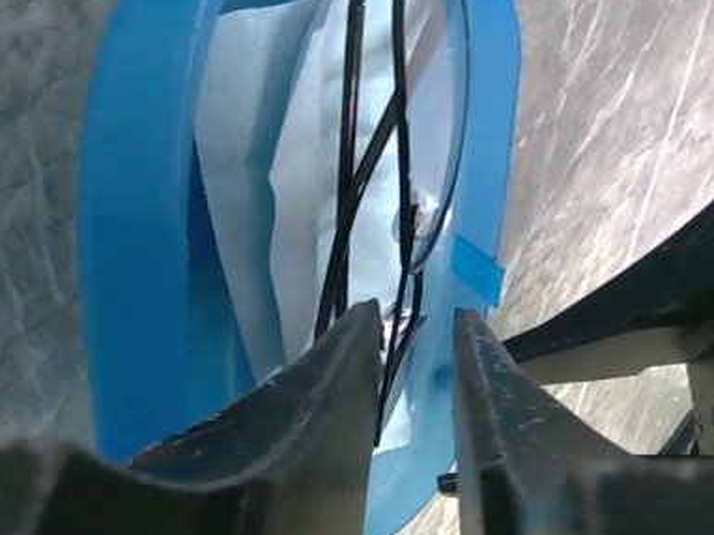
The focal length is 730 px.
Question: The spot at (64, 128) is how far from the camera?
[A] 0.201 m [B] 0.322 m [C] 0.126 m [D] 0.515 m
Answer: C

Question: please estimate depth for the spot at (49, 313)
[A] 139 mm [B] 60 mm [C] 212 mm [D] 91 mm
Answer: A

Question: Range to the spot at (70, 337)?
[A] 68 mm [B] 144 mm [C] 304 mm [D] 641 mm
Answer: B

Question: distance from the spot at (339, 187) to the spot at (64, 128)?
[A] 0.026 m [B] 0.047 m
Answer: B

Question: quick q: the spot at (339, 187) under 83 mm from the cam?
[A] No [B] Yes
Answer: A

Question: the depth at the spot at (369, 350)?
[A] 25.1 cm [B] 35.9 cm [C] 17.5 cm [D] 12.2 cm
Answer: D

